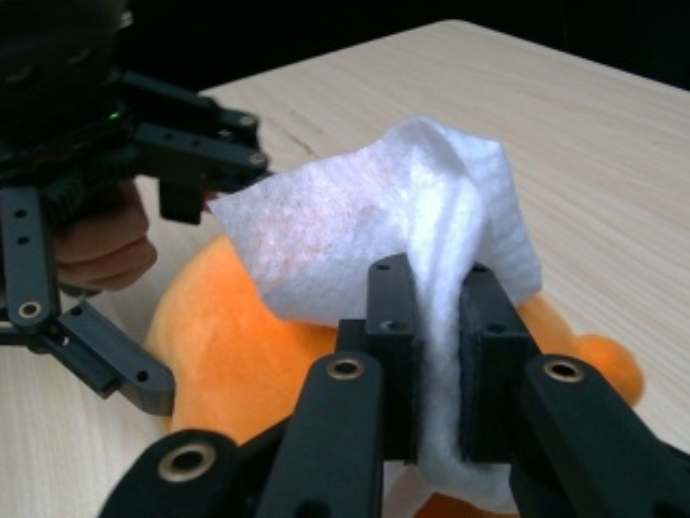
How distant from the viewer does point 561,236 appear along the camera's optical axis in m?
0.292

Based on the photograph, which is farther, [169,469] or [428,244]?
[428,244]

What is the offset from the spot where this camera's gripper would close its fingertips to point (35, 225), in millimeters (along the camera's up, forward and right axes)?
(17, 39, -112)

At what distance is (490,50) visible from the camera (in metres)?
0.542

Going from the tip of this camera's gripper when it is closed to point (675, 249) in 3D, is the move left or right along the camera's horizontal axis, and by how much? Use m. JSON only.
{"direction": "right", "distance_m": 0.186}

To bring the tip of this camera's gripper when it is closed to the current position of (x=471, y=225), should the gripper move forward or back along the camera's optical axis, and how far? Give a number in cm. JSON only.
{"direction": "back", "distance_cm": 1.7}

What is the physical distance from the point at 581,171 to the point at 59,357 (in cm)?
34.4

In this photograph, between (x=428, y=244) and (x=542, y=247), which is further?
(x=542, y=247)

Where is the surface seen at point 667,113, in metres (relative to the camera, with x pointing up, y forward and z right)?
(0.131, 0.397, 0.289)

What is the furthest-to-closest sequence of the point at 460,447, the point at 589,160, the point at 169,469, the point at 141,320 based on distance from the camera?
the point at 589,160 > the point at 141,320 > the point at 460,447 > the point at 169,469

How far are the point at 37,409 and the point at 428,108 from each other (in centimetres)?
37.6

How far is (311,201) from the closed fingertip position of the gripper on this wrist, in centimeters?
3.2

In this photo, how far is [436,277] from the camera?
9.0 centimetres

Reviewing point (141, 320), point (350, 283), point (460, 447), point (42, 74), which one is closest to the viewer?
point (460, 447)

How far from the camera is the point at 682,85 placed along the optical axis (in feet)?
4.508

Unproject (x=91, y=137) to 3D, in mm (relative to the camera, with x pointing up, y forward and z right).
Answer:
(42, 169, -88)

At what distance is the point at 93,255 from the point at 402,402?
176 millimetres

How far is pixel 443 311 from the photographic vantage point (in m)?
0.087

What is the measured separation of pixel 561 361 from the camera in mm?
67

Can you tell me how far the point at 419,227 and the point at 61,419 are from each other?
0.222 meters

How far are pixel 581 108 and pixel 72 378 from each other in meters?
0.442

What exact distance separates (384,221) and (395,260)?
0.013 meters

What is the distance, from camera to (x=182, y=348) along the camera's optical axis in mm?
131

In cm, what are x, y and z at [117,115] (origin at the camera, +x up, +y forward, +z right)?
(5.2, 17.4, -8.1)

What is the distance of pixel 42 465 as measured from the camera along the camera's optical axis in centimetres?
21.9

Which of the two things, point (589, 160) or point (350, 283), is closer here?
point (350, 283)

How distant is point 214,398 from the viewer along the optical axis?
116 mm
